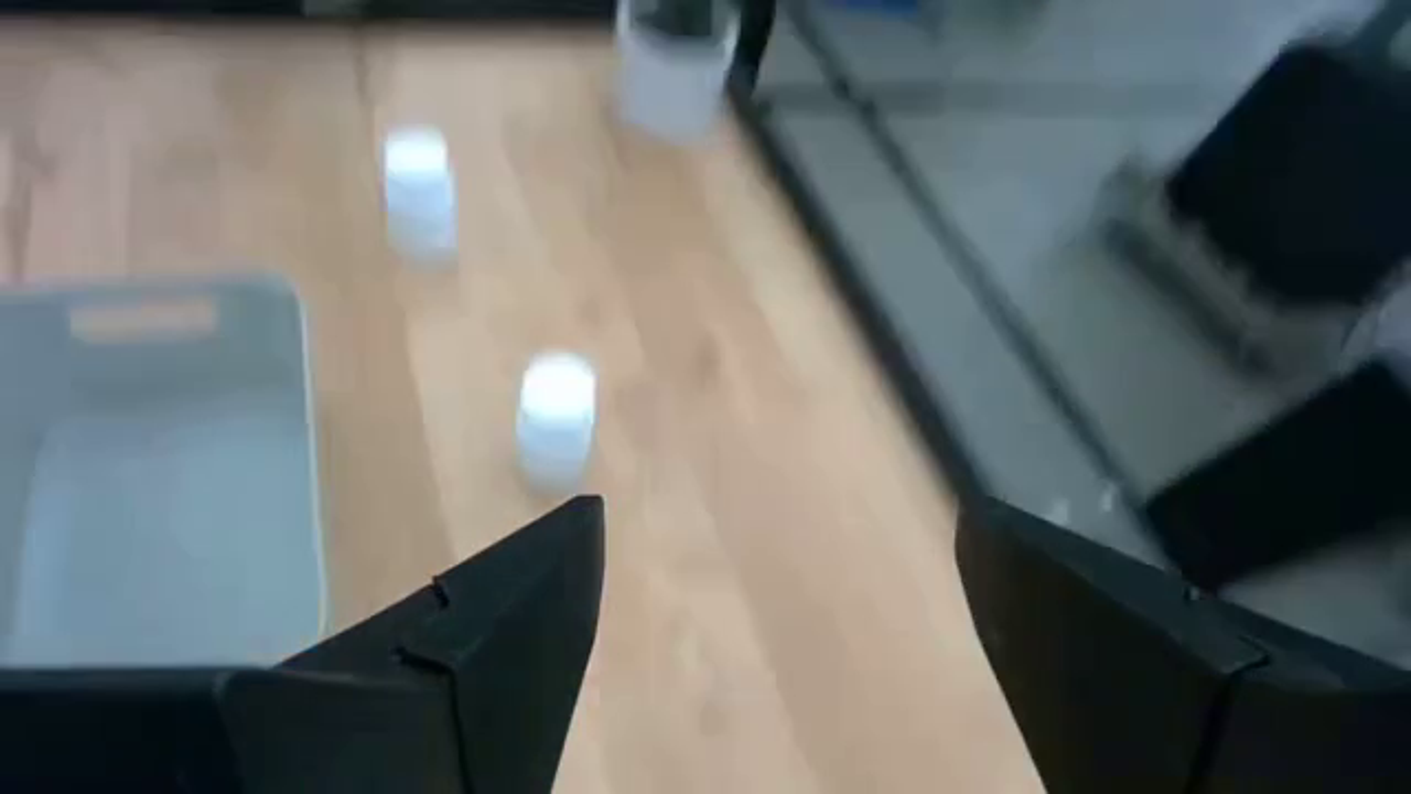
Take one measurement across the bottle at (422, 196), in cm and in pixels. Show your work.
Physical span ≈ 4.0 cm
Edges: (384, 196), (455, 196)
Apparent span = 455 - 384 = 71 px
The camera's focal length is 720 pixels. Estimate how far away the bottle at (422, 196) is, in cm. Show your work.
Distance = focal length · physical span / apparent span = 720 · 4.0 / 71 = 40.6 cm
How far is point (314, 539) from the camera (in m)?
0.347
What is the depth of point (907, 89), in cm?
235.7
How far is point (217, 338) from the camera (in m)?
0.354
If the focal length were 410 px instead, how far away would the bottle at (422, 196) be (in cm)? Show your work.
Distance = focal length · physical span / apparent span = 410 · 4.0 / 71 = 23.1 cm
